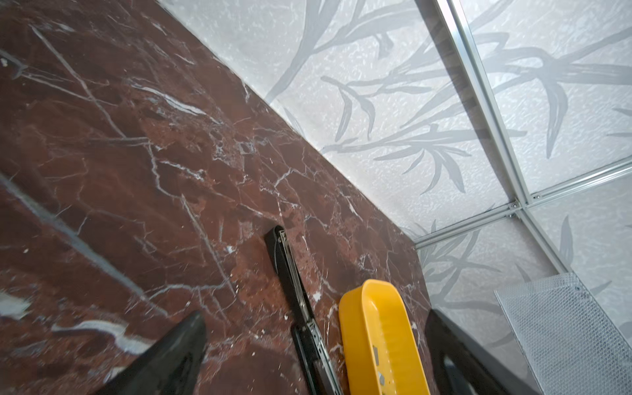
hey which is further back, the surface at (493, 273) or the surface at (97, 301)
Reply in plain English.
The surface at (493, 273) is further.
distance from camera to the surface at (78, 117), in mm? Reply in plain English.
241 mm, roughly.
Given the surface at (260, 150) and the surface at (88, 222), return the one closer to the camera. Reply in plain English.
Going with the surface at (88, 222).
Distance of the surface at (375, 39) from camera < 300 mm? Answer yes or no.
No
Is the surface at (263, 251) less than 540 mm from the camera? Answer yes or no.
Yes
